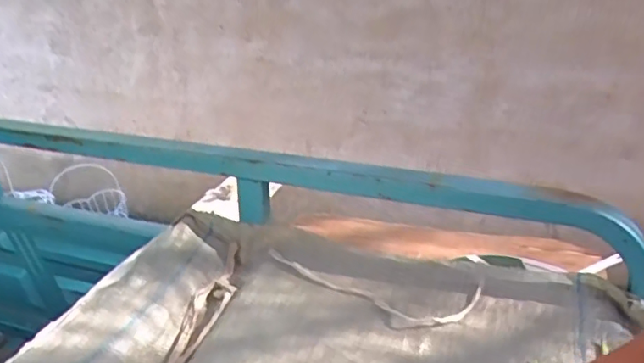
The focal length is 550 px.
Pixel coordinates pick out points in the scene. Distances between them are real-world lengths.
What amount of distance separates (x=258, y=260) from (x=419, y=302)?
0.22 meters

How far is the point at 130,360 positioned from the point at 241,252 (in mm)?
226

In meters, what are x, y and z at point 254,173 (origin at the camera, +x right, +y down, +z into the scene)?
(-0.090, -0.011, 0.738)

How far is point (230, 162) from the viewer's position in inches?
29.19

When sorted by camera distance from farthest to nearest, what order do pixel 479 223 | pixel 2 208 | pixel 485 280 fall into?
1. pixel 2 208
2. pixel 479 223
3. pixel 485 280

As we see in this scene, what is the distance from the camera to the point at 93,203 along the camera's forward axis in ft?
8.10

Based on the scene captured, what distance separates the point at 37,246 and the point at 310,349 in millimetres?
654

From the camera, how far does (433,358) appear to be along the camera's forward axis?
0.58 metres

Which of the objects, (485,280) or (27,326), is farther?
(27,326)

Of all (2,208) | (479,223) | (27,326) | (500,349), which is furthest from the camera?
(27,326)

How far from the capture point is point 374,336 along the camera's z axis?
0.61 meters

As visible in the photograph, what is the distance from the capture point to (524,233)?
0.80 m

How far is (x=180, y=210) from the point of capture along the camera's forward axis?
8.004 ft

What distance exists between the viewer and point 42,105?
2.42 meters

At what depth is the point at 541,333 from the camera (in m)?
0.60

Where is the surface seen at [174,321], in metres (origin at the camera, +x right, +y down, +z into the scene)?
(-0.177, 0.167, 0.662)

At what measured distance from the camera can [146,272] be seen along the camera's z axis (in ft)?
2.30

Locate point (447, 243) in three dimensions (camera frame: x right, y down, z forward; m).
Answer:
(0.179, 0.089, 0.791)

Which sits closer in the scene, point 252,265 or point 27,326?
point 252,265

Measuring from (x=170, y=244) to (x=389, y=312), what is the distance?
12.31 inches

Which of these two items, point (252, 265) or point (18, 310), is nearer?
point (252, 265)

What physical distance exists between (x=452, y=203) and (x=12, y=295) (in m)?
0.89

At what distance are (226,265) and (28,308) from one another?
21.42 inches
